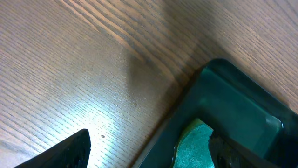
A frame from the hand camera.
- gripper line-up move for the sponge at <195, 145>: 0.060 m right, 0.084 m down.
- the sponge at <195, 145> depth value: 0.195 m.
